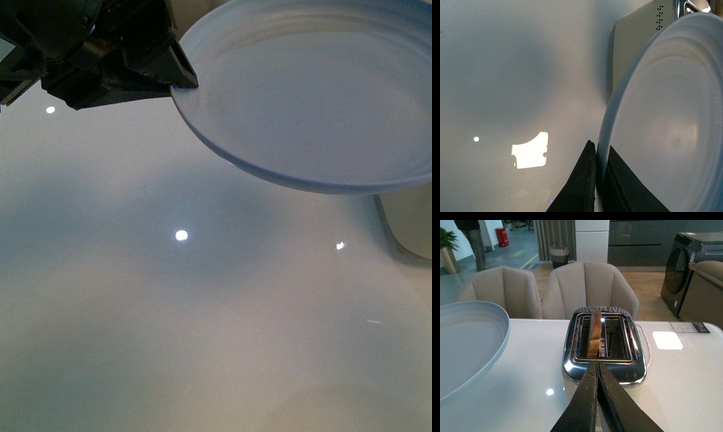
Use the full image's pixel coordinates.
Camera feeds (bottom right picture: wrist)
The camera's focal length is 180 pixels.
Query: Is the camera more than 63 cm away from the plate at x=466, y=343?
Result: no
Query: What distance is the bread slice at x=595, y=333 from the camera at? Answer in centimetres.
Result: I'd estimate 33.7 cm.
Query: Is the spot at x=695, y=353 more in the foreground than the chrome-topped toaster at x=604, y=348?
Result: no
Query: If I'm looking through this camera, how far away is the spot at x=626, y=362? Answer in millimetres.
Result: Looks like 308 mm.
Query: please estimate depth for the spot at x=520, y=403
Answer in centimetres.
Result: Around 45.6 cm.
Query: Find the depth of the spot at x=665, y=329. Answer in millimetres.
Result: Depth: 709 mm.
